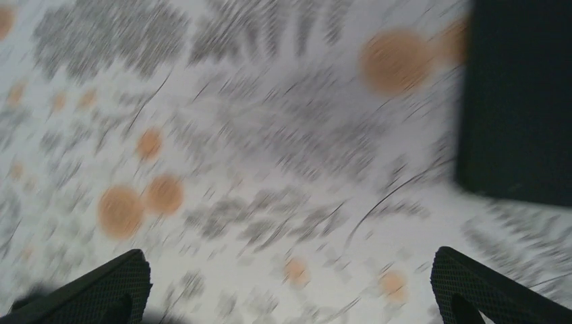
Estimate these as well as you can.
> what depth is the surface at [431, 15] at
[A] 100 cm [B] 55 cm [C] 31 cm [D] 17 cm
D
> what depth is the surface at [380, 131] at
[A] 31 cm [B] 17 cm [C] 54 cm [D] 96 cm
B
> what depth is the surface at [469, 108] at
[A] 11 cm [B] 16 cm [C] 23 cm [D] 8 cm
B
> what depth is the surface at [152, 22] at
[A] 36 cm [B] 21 cm
B
